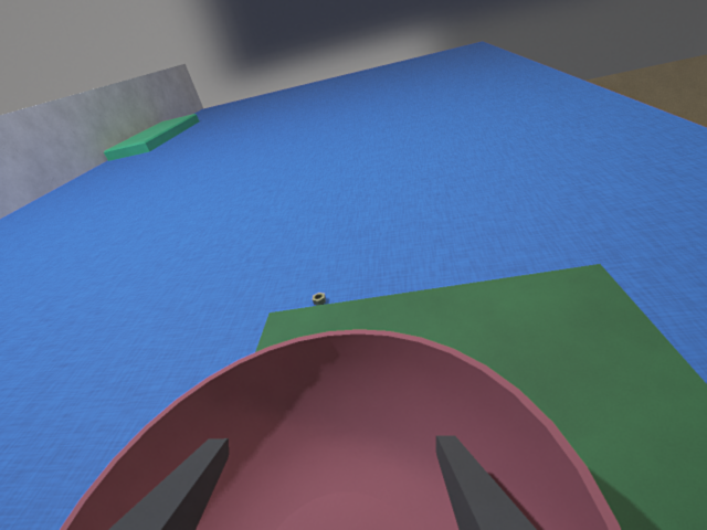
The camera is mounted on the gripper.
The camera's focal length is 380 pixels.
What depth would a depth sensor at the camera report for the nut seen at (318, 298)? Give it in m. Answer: 0.307 m.
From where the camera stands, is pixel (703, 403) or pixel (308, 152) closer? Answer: Pixel (703, 403).
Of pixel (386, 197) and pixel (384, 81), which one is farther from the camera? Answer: Pixel (384, 81).
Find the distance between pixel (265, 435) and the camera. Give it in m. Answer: 0.188 m.
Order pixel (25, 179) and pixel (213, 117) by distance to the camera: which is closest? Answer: Pixel (25, 179).
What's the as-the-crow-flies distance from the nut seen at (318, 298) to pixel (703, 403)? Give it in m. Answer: 0.231 m.
